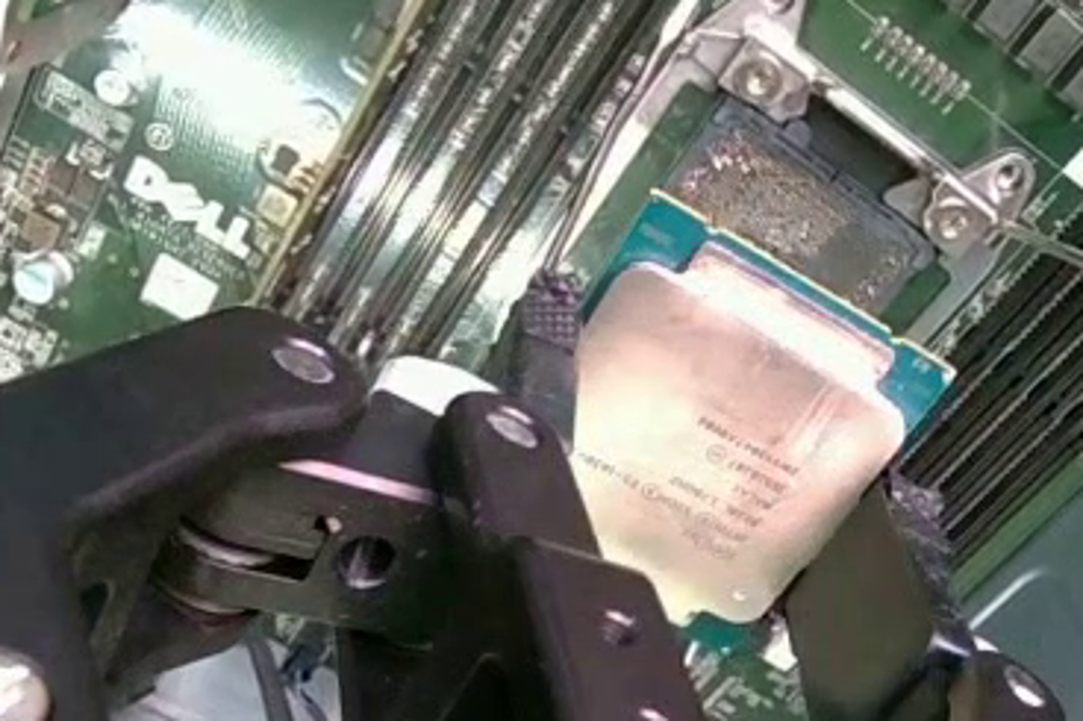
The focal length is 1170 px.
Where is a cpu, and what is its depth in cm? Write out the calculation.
Location: (725, 419)
Edge pixels: (577, 343), (846, 512)
Size in pixels = sqrt((846 - 577)**2 + (512 - 343)**2) = 318 px
Real size ~ 4.1 cm
Distance from the camera = focal length * real size / size in pixels = 1170 * 4.1 / 318 = 15.1 cm
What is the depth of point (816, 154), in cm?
21.8
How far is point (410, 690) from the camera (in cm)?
10.1
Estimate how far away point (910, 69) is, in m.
0.211
